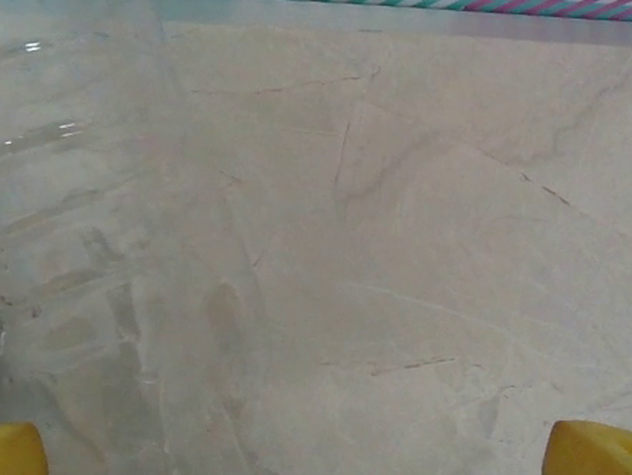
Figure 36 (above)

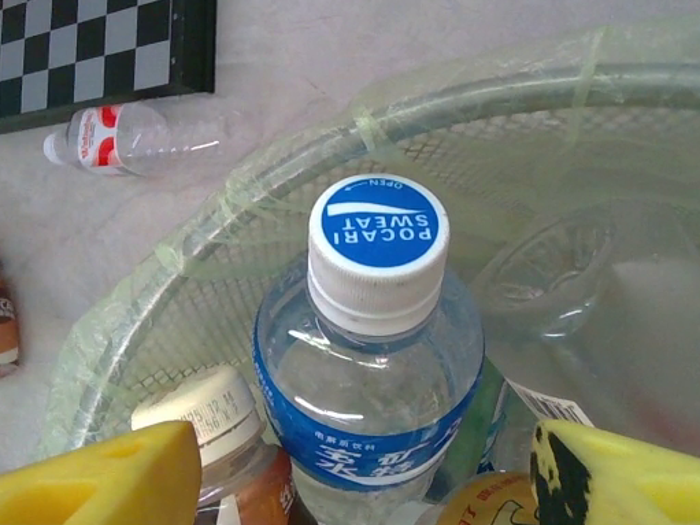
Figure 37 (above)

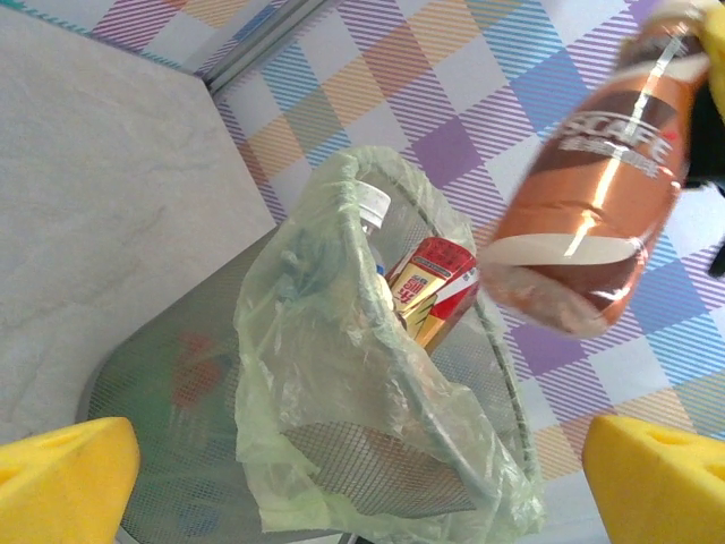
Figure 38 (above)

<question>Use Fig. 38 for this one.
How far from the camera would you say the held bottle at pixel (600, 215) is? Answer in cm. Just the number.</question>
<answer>15.8</answer>
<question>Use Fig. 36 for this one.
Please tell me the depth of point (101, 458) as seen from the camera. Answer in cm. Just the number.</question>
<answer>11.6</answer>
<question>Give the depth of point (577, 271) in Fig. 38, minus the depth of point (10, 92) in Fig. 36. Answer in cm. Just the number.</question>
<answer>3.1</answer>
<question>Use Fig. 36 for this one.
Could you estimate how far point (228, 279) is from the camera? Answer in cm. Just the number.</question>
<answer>14.6</answer>
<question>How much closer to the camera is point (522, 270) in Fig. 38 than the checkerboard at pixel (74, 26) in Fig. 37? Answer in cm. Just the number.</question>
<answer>35.3</answer>
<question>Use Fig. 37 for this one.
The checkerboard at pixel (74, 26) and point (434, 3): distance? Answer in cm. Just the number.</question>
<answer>35.5</answer>
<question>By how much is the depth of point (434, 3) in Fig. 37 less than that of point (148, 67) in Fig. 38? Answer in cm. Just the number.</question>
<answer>24.2</answer>
